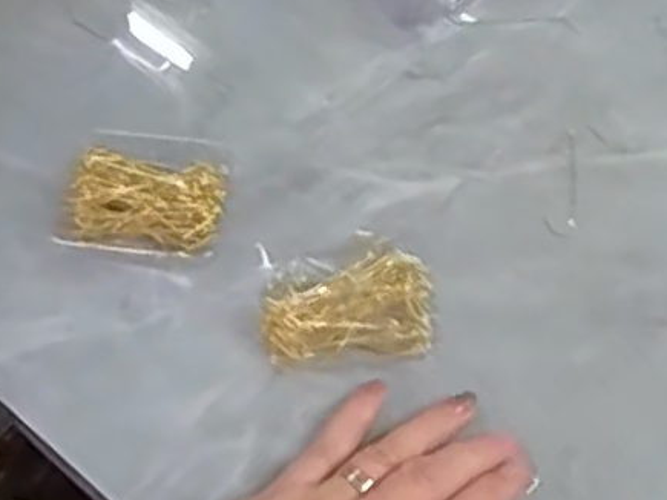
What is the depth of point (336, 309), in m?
0.421
